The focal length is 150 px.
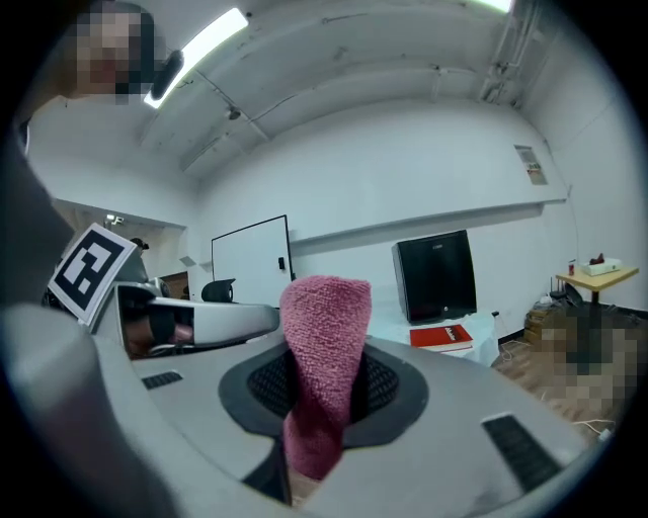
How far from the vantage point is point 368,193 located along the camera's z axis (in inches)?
51.04

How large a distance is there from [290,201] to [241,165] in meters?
1.13

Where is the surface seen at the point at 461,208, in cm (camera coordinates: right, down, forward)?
(117.6, -40.4, 104.0)

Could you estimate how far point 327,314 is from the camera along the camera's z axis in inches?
2.81

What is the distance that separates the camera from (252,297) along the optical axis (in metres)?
1.45

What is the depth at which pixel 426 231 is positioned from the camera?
1.25m

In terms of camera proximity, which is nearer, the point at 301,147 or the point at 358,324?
the point at 358,324

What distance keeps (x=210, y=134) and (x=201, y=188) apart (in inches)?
40.27

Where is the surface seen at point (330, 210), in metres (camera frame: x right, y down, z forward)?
(0.044, -0.416, 1.394)

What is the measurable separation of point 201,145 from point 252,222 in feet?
5.19

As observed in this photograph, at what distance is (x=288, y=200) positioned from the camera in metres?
1.54

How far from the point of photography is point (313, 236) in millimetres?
1435

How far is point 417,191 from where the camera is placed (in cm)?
116.4

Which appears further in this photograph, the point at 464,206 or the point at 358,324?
the point at 464,206

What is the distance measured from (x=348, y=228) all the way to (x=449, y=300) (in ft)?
3.10

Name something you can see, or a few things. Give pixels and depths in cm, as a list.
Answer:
- book [443, 337]: 48.1 cm

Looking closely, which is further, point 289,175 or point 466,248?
point 289,175

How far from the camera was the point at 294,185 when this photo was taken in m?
1.53
